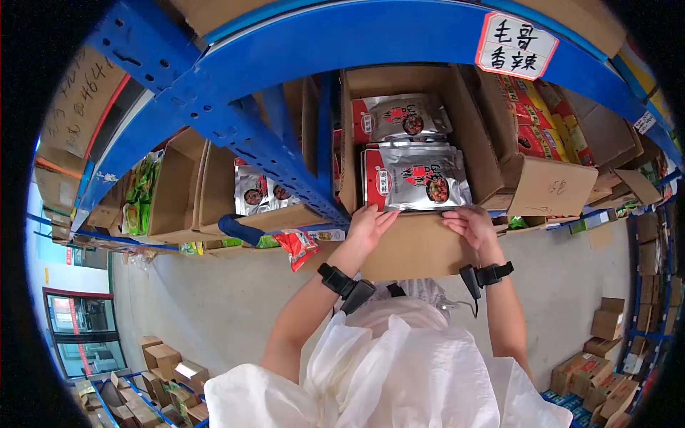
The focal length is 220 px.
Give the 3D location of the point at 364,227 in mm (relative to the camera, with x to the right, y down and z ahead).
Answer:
(16, 1, 387)

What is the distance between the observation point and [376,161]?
50.0 cm

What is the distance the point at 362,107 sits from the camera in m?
0.55

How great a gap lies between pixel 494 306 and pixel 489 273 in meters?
0.07

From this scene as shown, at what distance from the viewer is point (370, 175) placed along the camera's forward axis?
48.9 cm

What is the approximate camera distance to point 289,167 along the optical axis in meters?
0.28

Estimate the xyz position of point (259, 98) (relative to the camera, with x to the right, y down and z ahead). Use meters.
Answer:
(-0.092, -0.122, 0.168)

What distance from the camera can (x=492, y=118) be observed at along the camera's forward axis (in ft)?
1.11

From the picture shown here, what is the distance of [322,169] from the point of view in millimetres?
488

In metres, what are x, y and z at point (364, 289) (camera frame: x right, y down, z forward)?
(0.015, 0.106, 0.361)

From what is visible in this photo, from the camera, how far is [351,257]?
367 mm

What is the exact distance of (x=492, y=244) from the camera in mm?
348

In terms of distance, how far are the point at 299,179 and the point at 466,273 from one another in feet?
1.16

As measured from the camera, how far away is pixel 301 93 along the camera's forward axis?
0.51 metres
